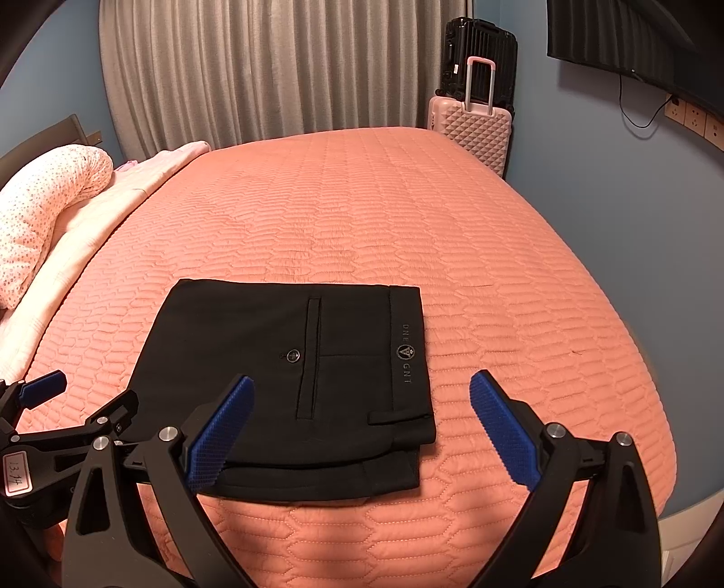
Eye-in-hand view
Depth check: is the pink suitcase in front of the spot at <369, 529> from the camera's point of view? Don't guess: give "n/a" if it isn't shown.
No.
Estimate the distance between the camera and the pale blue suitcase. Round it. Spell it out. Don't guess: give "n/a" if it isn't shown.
n/a
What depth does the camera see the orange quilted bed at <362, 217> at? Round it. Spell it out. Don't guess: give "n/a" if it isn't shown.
Nineteen inches.
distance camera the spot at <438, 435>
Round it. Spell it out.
Nine inches.
